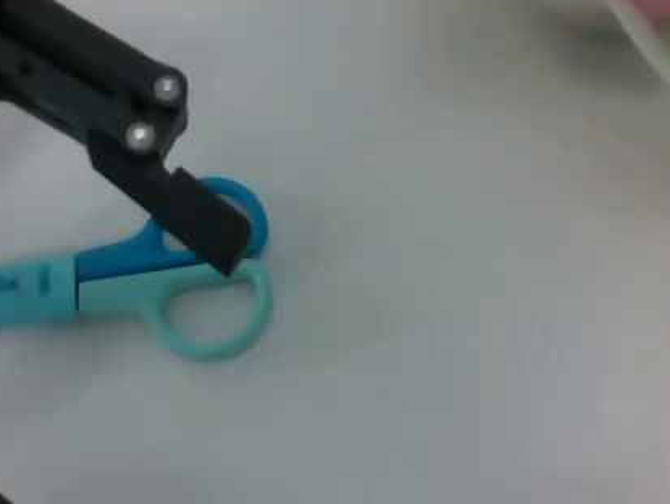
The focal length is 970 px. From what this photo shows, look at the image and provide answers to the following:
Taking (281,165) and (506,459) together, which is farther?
(281,165)

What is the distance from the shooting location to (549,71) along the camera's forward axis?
0.285m

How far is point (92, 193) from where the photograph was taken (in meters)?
0.285

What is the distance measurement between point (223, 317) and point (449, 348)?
0.061 metres

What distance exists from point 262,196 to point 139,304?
0.047 metres

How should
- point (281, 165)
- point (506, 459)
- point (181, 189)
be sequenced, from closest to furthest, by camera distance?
1. point (181, 189)
2. point (506, 459)
3. point (281, 165)

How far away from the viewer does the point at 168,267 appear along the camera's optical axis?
0.864 feet

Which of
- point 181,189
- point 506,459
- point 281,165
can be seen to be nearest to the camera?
point 181,189

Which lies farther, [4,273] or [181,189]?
[4,273]

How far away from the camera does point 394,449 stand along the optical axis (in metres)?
0.244

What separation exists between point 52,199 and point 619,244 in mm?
159

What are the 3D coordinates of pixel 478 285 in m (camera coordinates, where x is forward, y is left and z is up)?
(0.260, -0.038, -0.009)

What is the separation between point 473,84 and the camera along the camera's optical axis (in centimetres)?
28.6

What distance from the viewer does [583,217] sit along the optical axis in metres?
0.265

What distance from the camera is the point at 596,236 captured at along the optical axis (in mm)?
262

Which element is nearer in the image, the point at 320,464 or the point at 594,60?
the point at 320,464

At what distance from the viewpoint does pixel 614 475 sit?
236mm

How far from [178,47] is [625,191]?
139mm

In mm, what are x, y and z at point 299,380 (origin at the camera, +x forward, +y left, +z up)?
(254, 9, -34)

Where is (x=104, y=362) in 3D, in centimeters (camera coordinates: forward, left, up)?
(26.2, 6.3, -3.0)

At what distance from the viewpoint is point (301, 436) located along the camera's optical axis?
0.812 feet

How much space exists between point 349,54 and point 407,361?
0.098 metres
